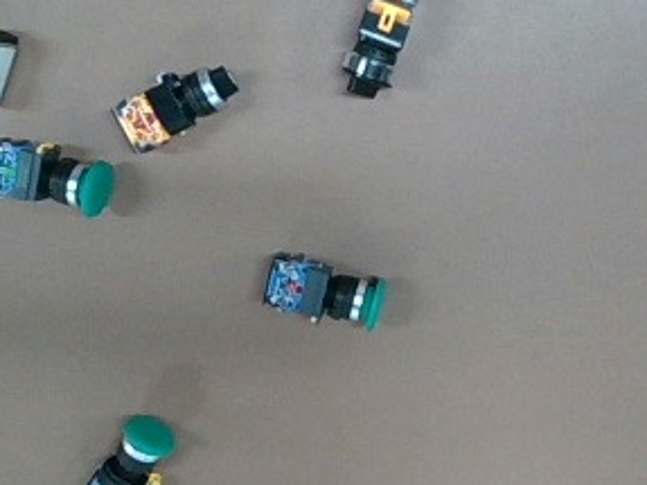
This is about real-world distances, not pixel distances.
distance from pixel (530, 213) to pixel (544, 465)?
19.2 cm
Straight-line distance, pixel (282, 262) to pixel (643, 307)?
25.6 cm
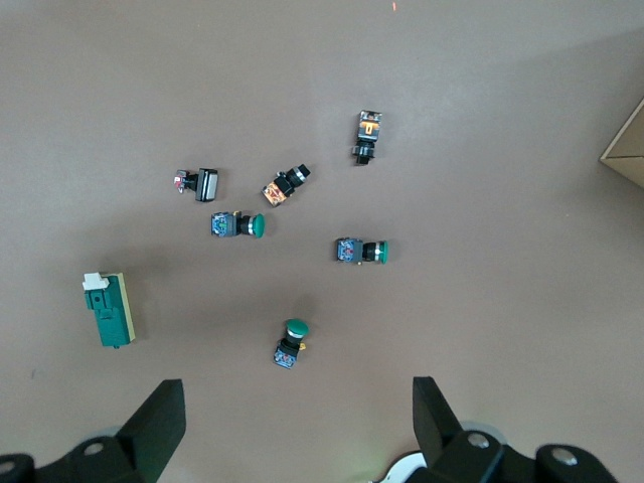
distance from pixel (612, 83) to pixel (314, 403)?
69.4 cm
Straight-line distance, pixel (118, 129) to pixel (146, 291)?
26.8 cm
